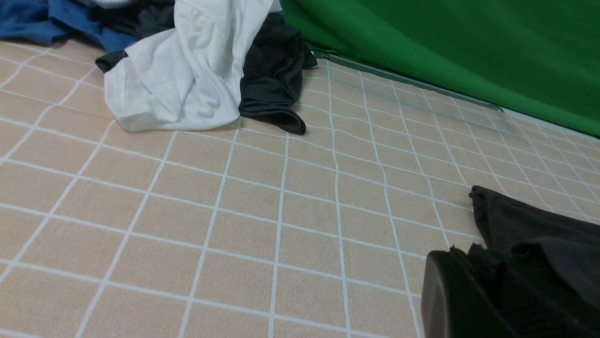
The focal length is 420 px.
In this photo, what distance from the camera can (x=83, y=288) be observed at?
0.247 m

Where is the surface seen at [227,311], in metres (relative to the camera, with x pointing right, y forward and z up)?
(-0.045, 0.257, -0.083)

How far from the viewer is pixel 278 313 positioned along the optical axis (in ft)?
0.866

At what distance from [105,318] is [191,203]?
0.106m

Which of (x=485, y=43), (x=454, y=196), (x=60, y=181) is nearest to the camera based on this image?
(x=60, y=181)

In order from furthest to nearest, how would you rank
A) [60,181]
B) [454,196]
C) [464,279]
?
1. [454,196]
2. [60,181]
3. [464,279]

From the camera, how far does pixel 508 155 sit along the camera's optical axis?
51.4cm

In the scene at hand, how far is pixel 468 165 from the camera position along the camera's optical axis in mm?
470

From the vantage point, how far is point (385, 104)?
550 mm

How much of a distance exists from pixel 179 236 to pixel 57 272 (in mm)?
75

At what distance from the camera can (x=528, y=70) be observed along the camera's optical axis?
621 mm

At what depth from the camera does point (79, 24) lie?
0.441m

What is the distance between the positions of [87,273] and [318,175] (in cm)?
20.6

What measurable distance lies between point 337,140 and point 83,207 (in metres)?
0.251

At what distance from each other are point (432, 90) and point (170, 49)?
38.5 cm

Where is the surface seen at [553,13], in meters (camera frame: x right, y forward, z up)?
(0.341, 0.573, 0.216)

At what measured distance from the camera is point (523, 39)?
0.594 metres

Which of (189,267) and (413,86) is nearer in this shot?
(189,267)

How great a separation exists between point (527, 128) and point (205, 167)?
0.466m

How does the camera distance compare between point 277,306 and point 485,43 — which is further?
point 485,43

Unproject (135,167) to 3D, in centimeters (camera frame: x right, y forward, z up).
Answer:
(-13.3, 34.0, 0.6)

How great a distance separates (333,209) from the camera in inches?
14.05
